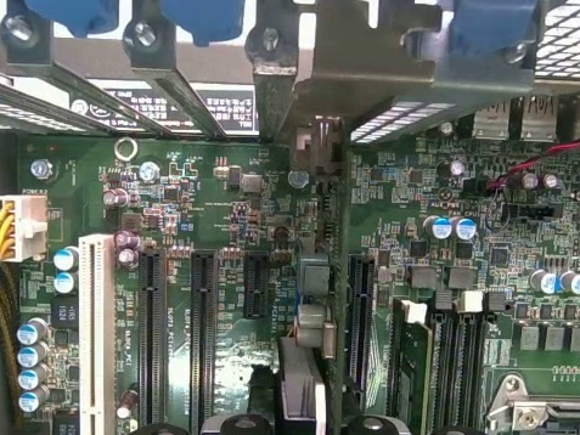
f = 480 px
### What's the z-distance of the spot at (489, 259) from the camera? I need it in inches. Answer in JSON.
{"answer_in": 7.7}

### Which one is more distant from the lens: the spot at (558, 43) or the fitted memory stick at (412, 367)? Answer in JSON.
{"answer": "fitted memory stick at (412, 367)"}

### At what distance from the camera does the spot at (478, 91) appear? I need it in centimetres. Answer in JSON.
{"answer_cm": 8.5}

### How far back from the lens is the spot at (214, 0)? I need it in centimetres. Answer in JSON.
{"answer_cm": 6.9}

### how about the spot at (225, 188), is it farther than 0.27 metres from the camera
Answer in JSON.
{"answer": false}

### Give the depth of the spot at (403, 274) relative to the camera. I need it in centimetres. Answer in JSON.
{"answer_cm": 19.4}

